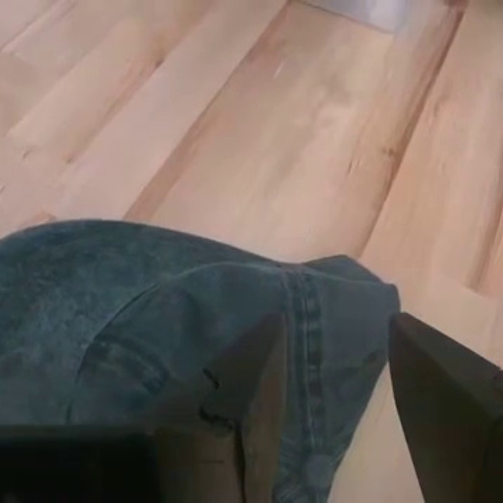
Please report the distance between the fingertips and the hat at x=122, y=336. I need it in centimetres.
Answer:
13.0
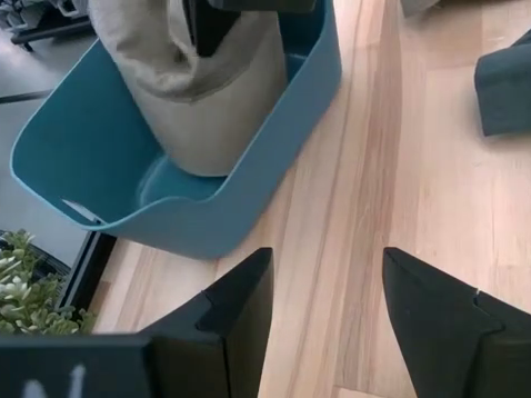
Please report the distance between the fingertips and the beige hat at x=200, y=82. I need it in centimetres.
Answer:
20.9
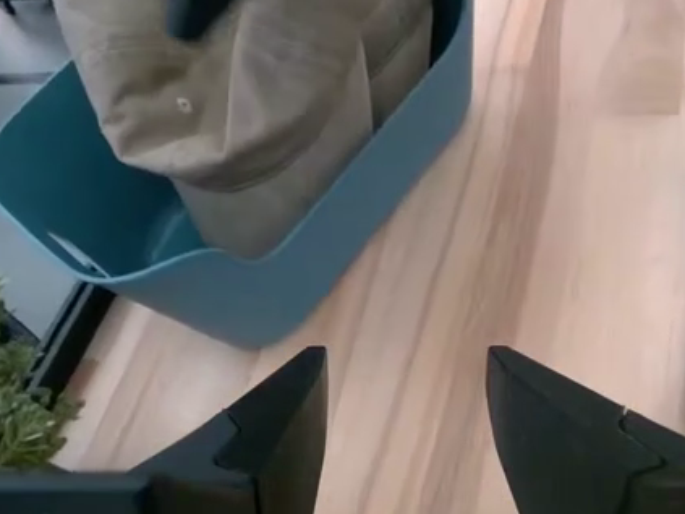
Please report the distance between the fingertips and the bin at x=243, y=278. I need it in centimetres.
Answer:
14.6
